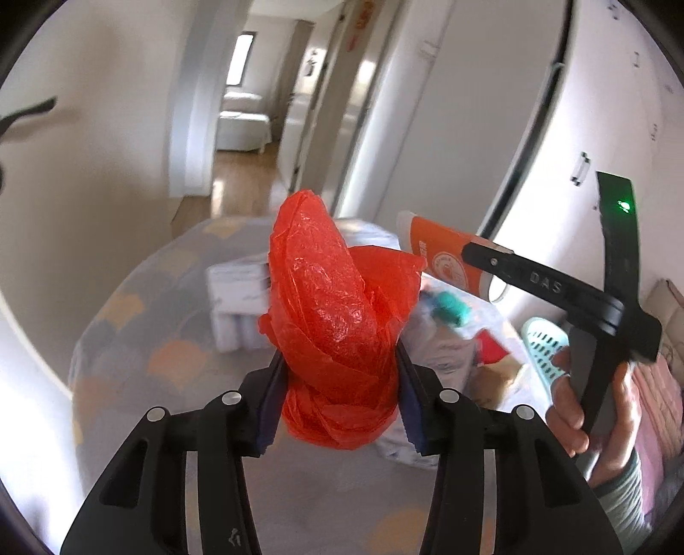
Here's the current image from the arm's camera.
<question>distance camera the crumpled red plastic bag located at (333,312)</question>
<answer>0.097 meters</answer>
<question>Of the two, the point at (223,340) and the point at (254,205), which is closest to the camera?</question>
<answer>the point at (223,340)</answer>
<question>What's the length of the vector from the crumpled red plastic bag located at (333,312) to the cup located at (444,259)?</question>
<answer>0.172 meters</answer>
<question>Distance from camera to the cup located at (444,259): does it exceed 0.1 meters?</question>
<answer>yes</answer>
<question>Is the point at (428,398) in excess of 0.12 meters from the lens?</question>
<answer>no</answer>
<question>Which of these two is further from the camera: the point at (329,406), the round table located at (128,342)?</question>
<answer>the round table located at (128,342)</answer>
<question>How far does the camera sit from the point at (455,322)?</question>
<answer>0.350 meters</answer>
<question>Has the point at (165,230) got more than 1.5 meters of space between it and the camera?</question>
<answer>no</answer>
